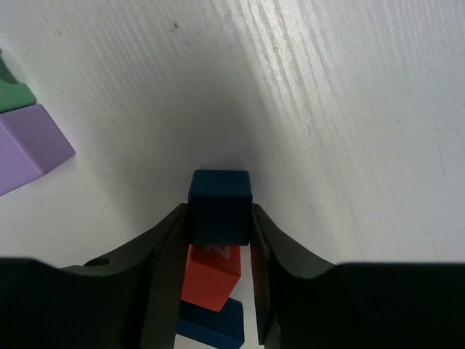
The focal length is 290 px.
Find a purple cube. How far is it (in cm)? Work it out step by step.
Position in the image: (34, 147)
Edges: (8, 112), (39, 177)
Span in pixels = √((39 - 8)² + (177 - 112)²) = 72 px
Physical span ≈ 3.0 cm
Distance from the camera = focal length · physical span / span in pixels = 290 · 3.0 / 72 = 12.1 cm
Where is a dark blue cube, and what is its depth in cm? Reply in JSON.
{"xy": [220, 194], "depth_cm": 13.1}
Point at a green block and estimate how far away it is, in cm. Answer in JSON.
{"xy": [17, 96], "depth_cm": 12.9}
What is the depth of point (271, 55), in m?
0.134
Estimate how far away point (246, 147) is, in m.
0.152
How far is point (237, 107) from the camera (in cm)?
14.4
